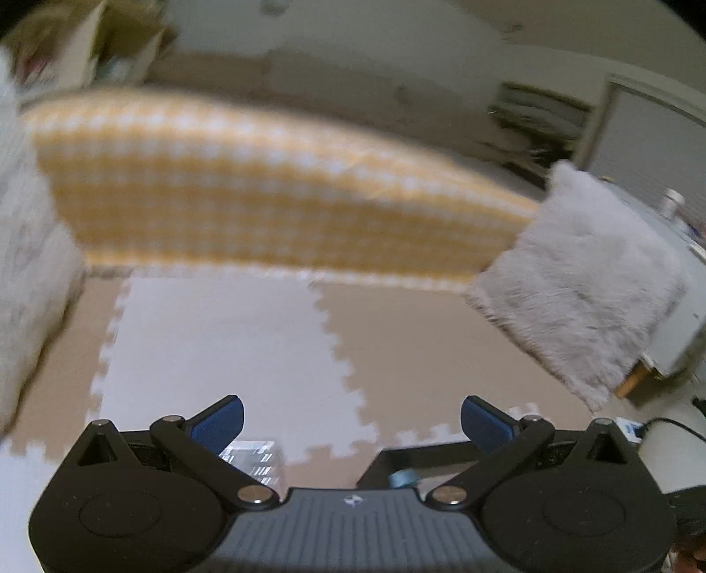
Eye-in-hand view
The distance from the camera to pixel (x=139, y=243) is 388mm.
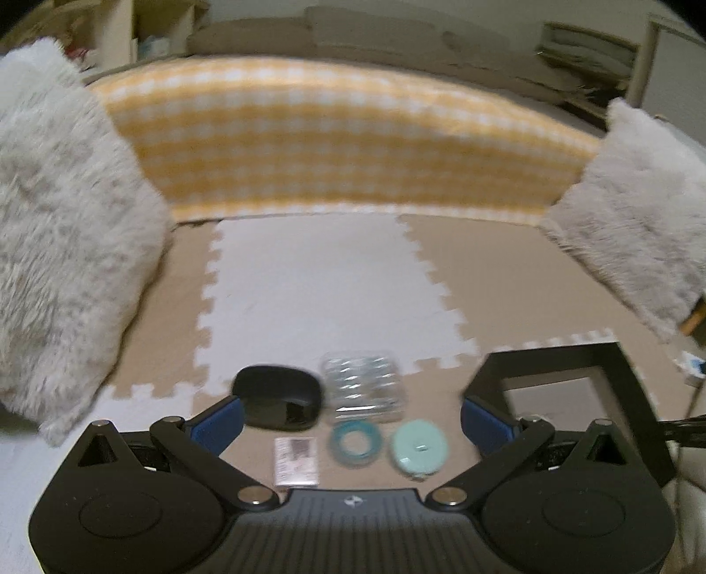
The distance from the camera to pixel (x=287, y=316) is 348mm.
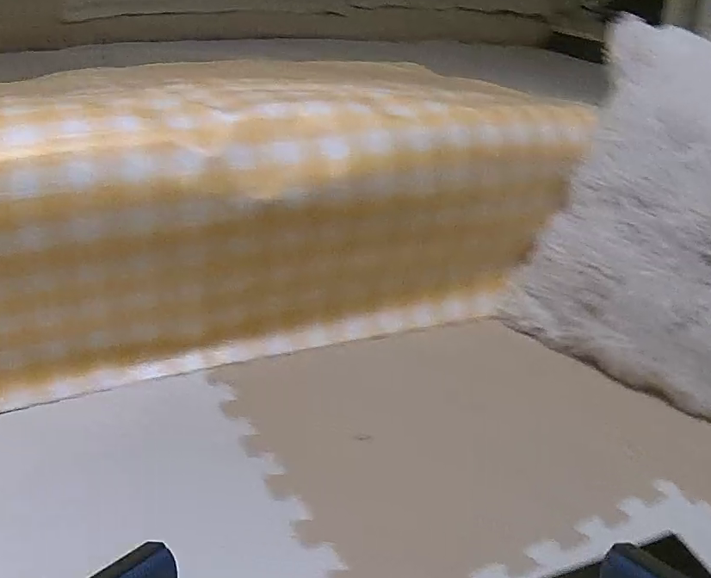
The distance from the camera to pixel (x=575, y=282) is 602mm.
